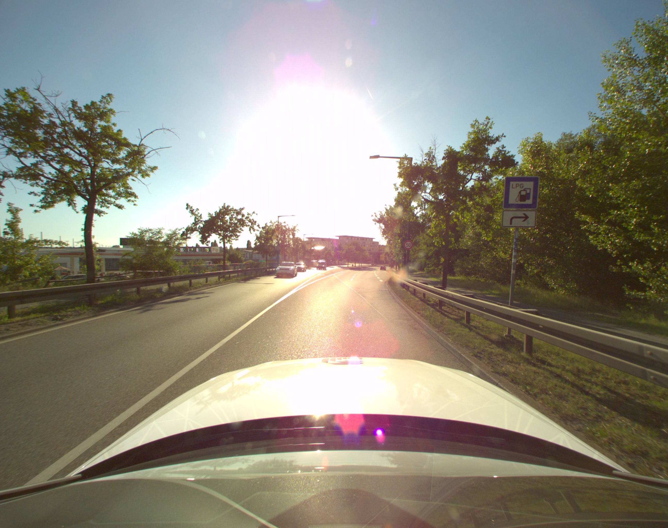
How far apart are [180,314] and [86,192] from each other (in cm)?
521

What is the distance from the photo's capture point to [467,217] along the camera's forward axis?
9692mm

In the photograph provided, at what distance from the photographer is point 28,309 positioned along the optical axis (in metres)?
7.27

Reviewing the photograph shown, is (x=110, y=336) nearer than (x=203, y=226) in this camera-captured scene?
Yes

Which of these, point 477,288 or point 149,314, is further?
point 477,288

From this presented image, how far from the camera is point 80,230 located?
8266mm

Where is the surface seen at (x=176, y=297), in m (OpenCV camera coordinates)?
(-7.00, 1.47, 10.82)

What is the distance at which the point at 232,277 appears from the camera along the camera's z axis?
71.9ft

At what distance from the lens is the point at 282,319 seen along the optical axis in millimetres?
6853

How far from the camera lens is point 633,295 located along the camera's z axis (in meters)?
6.49

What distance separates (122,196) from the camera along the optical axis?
905 centimetres

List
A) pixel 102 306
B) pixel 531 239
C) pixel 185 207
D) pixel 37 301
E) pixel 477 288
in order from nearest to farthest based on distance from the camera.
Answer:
pixel 37 301 < pixel 102 306 < pixel 531 239 < pixel 477 288 < pixel 185 207

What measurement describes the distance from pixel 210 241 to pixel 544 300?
19.8 m

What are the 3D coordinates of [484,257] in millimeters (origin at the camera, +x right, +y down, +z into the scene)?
(11159, -411, 19175)

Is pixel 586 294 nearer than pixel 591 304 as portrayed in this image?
No

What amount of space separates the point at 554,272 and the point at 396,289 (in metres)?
6.74

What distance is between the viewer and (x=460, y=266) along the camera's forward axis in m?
21.4

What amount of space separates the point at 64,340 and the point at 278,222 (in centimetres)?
4324

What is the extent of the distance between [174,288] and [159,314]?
21.9 feet

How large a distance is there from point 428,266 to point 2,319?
46.3m

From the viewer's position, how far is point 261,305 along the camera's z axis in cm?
888

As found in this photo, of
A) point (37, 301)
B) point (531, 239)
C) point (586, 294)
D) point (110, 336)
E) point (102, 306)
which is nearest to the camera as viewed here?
point (110, 336)

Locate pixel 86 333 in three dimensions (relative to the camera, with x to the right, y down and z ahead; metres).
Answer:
(-5.39, 1.51, 5.34)
